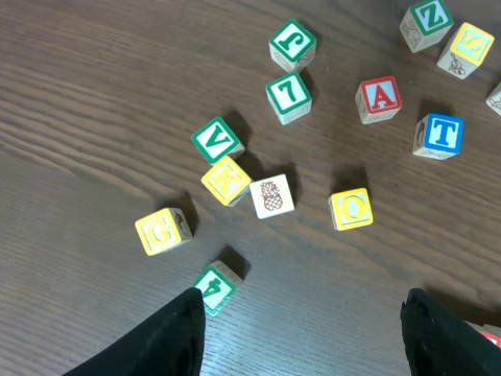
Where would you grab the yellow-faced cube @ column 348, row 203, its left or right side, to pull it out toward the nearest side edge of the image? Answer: right
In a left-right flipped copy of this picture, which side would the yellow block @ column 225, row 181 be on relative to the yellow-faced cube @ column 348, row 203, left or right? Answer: right
